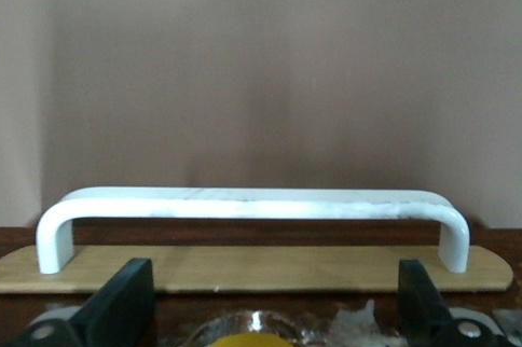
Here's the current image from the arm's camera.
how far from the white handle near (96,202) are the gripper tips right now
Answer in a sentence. The straight-line distance between the gripper tips and the white handle near (96,202) is 8.7 cm.
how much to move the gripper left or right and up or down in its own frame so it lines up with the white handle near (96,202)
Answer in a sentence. To line the gripper up with the white handle near (96,202) in its own frame, it should move 8.1 cm to the left and 2.6 cm up.
